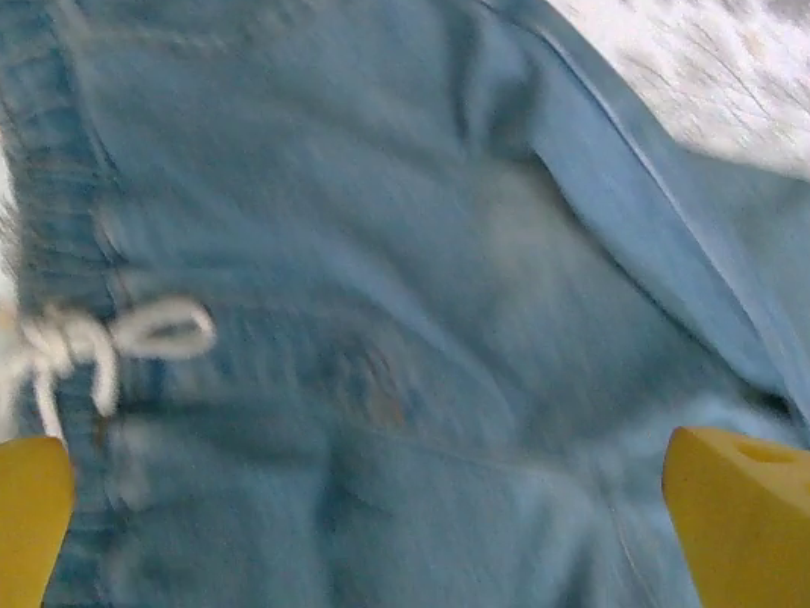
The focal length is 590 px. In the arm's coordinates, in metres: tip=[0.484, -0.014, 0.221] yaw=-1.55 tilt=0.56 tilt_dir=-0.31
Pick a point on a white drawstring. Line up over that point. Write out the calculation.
White drawstring: pixel (113, 343)
Spot straight below the gripper: (279, 349)
Error right in the image ≈ -0.074 m
Error up in the image ≈ 0.006 m
Image right, in the arm's axes = (cos(yaw), sin(yaw)) = (cos(-1.55), sin(-1.55)) = (0.021, -1.000)
Image up, in the arm's axes = (-sin(yaw), cos(yaw)) = (1.000, 0.021)
Move = error right × image right + error up × image up = -0.074 × (0.021, -1.000) + 0.006 × (1.000, 0.021) = (0.004, 0.074) m
Goal = tip + move = (0.484, -0.014) + (0.004, 0.074) = (0.488, 0.060) m
Length of the move = √(0.004² + 0.074²) = 0.074 m
Lined up before moving (within 0.02 m)? 0.074 ≥ 0.02, so no
